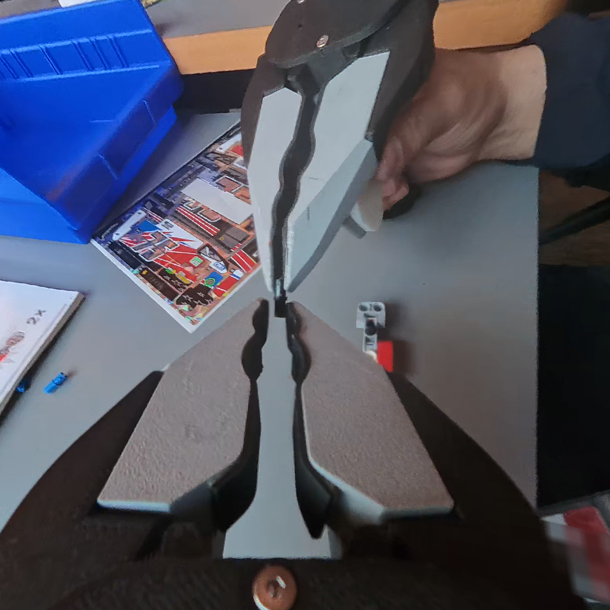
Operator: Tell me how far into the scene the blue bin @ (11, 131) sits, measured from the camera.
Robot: It's 468 mm away.
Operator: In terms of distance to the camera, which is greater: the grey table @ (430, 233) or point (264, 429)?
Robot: It would be the grey table @ (430, 233).
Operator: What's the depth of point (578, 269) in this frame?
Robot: About 338 mm.
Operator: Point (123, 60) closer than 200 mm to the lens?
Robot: Nope.
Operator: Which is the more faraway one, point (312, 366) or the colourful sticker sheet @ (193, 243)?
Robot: The farther one is the colourful sticker sheet @ (193, 243).
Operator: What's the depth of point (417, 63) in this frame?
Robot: I'd say 151 mm.
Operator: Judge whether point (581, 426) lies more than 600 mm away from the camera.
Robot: Nope.
